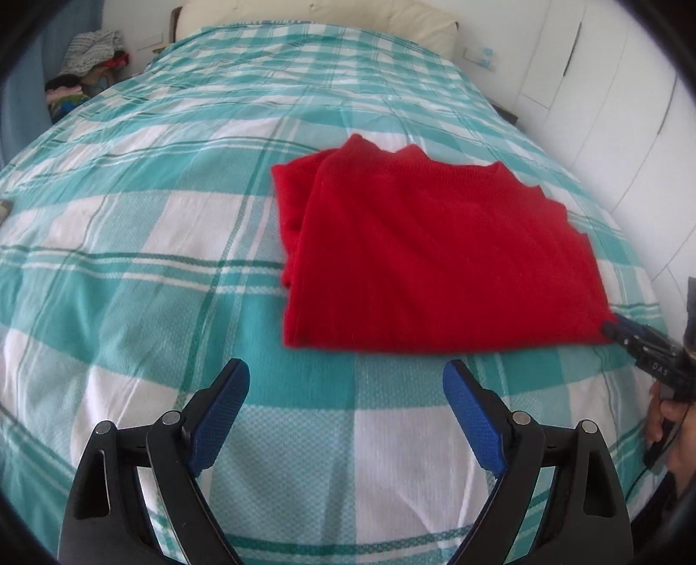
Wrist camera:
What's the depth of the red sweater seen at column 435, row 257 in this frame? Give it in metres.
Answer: 0.175 metres
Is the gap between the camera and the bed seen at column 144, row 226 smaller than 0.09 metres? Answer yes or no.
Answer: No
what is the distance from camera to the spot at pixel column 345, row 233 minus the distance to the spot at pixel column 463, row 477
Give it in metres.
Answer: 0.062 metres
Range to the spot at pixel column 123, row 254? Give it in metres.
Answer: 0.165 metres
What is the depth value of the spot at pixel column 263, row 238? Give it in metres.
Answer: 0.199 metres
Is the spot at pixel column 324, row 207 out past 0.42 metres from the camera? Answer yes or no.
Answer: No
